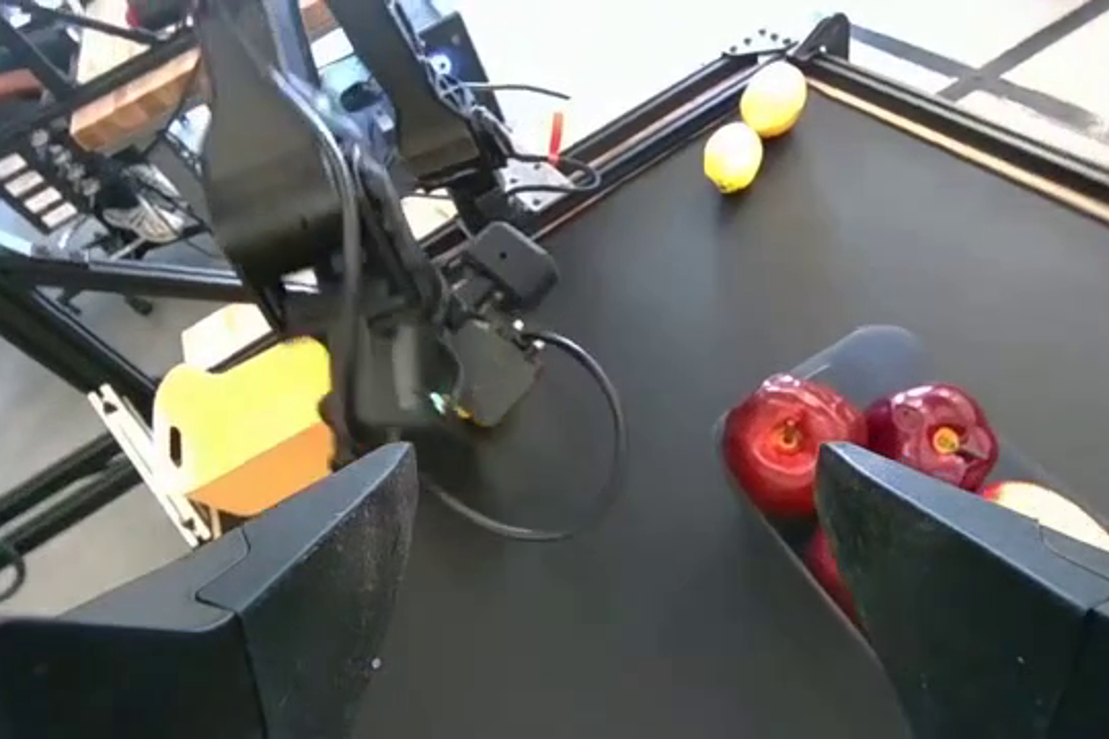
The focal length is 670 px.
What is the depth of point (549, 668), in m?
0.42
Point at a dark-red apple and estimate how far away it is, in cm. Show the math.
Position in the image: (793, 417)
Edge pixels: (748, 496), (825, 387)
Span in the image = √((825 - 748)² + (496 - 387)²) = 133 px
True span ≈ 7.0 cm
Depth = focal length × true span / span in the image = 670 × 7.0 / 133 = 35.3 cm
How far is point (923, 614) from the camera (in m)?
0.08
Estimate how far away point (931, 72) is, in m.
2.00
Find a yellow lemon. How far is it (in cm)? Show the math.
Position in the image: (734, 150)
Edge pixels: (711, 178), (755, 135)
Span in the image = √((755 - 711)² + (178 - 135)²) = 62 px
True span ≈ 5.7 cm
Depth = focal length × true span / span in the image = 670 × 5.7 / 62 = 61.6 cm
